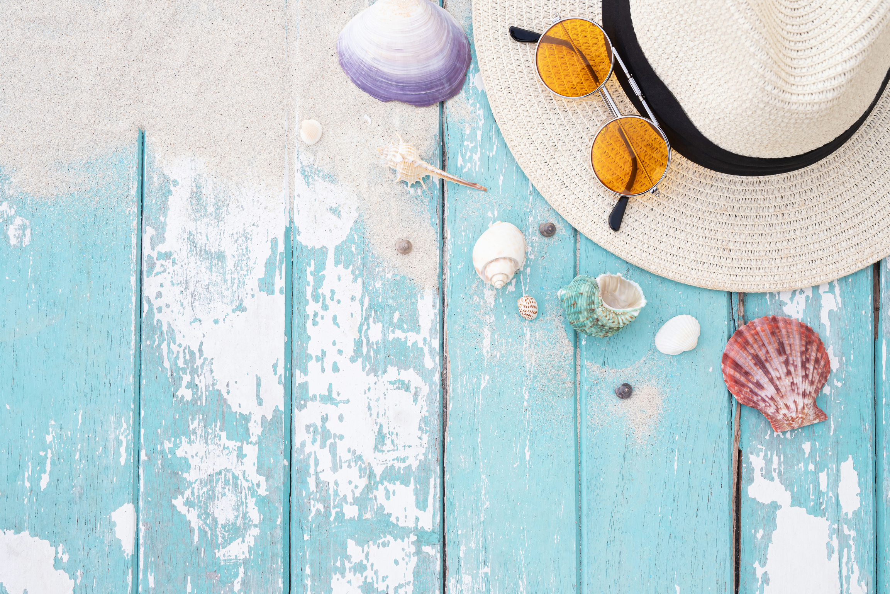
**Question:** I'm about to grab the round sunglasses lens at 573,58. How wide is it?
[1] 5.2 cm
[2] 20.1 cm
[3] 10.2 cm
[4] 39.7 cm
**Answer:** 1

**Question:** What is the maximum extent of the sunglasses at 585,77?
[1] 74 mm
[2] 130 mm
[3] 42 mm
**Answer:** 2

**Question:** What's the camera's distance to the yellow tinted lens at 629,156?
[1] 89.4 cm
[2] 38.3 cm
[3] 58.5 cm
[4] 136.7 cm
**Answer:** 2

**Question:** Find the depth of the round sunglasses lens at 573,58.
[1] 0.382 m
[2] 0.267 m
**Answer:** 1

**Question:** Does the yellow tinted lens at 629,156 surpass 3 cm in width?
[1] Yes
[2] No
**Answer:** 1

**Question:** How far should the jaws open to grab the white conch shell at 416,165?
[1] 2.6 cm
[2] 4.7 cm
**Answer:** 1

